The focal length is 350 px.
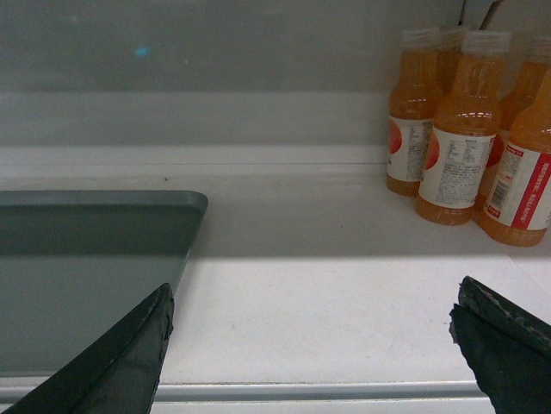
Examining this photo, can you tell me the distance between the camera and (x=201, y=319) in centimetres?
28.0

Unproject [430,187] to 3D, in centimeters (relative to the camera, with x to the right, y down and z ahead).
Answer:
(17.3, -2.9, 40.3)

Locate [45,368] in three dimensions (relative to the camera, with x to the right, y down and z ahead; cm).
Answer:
(-16.2, 10.7, 23.4)

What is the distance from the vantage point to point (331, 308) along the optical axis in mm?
292

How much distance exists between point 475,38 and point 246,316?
33.8 cm

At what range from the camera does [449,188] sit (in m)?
0.386

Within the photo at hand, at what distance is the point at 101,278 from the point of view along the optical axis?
31.9cm

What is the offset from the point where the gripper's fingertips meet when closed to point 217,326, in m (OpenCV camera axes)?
(-0.061, 0.068, 0.172)

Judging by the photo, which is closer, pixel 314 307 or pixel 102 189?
pixel 314 307

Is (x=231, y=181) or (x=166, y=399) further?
(x=231, y=181)

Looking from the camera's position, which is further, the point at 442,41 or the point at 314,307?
the point at 442,41

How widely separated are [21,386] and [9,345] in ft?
0.141

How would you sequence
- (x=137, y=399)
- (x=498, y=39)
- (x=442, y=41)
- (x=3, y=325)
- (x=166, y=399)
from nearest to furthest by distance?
(x=137, y=399) < (x=166, y=399) < (x=3, y=325) < (x=498, y=39) < (x=442, y=41)

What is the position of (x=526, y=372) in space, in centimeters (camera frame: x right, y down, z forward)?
(5.3, 3.5, 7.5)

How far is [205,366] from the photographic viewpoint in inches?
9.53

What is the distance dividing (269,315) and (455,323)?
0.202m

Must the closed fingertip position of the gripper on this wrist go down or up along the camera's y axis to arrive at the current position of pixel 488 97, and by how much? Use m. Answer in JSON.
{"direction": "up", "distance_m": 0.140}

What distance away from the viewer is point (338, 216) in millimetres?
431

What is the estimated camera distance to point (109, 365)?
67mm

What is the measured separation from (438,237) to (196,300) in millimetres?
271

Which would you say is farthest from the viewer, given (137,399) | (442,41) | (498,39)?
(442,41)

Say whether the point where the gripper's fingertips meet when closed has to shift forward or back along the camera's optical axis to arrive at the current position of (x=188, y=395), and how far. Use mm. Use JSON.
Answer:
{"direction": "forward", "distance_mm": 125}

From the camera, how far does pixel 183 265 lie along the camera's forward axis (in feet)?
1.077

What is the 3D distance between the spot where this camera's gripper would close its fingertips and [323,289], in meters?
0.219

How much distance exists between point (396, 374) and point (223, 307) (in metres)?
0.143

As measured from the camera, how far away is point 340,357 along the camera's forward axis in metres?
0.249

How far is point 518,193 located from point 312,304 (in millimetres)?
245
